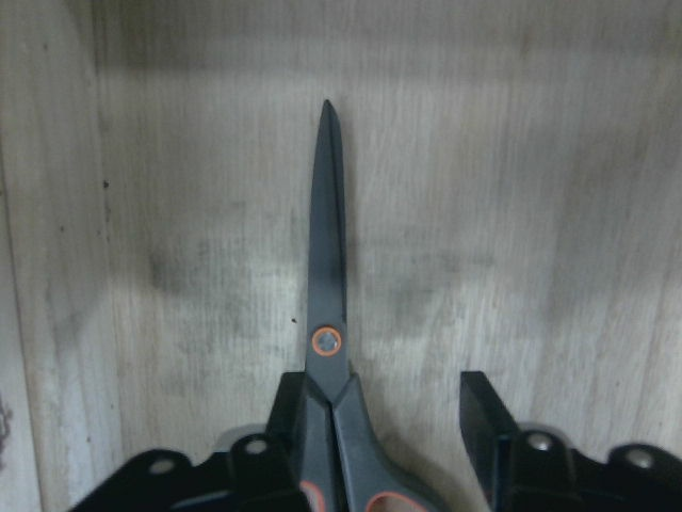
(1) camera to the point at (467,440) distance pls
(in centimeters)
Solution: Roughly 14.9 cm from the viewpoint.
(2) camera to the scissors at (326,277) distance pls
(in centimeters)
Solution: Roughly 16.9 cm from the viewpoint.
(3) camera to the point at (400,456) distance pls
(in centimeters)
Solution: Roughly 18.6 cm from the viewpoint.
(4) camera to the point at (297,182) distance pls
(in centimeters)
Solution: Roughly 16.7 cm from the viewpoint.
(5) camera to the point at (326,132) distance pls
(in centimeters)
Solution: Roughly 16.2 cm from the viewpoint.
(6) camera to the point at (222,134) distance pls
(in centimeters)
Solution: Roughly 16.5 cm from the viewpoint.
